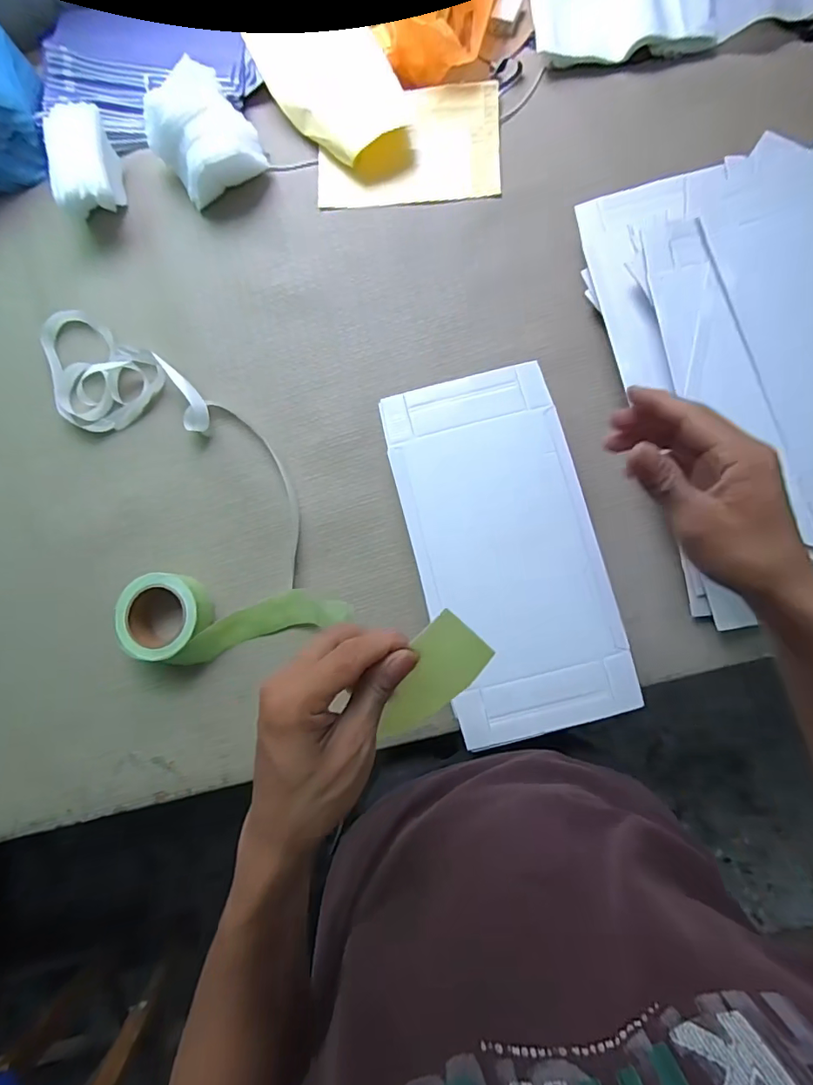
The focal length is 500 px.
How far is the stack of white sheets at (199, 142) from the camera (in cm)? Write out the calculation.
Edge pixels: (180, 58), (263, 174)
True size ≈ 20.3 cm
Size in the image = √((263 - 180)² + (174 - 58)²) = 143 px
Depth = focal length × true size / size in the image = 500 × 20.3 / 143 = 71.0 cm
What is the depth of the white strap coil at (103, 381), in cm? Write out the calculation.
Edge pixels: (39, 341), (208, 434)
True size ≈ 27.9 cm
Size in the image = √((208 - 39)² + (434 - 341)²) = 193 px
Depth = focal length × true size / size in the image = 500 × 27.9 / 193 = 72.3 cm
